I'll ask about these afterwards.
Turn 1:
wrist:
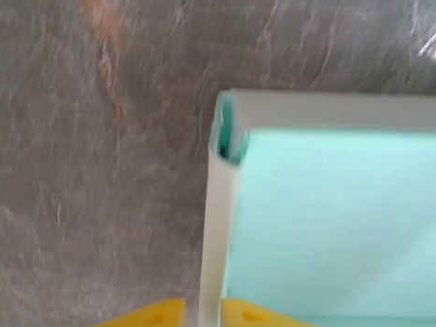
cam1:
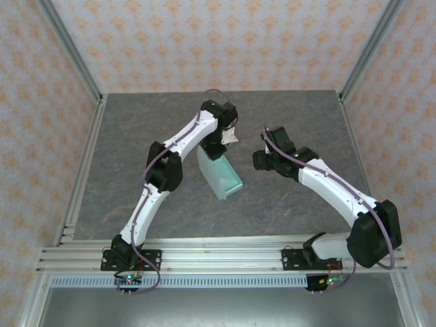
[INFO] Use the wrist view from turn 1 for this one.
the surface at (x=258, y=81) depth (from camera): 11 cm
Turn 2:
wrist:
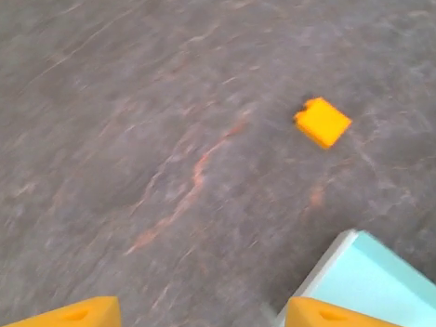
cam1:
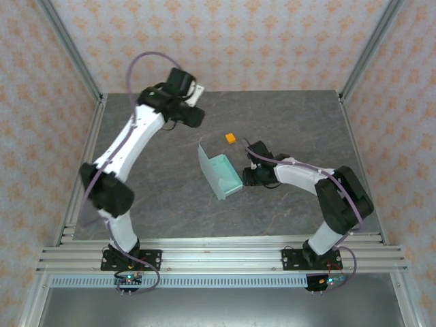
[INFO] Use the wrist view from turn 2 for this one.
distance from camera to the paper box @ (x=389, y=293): 33 cm
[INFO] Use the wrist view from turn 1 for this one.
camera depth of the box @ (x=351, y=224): 13 cm
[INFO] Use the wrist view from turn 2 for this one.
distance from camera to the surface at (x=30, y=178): 35 cm
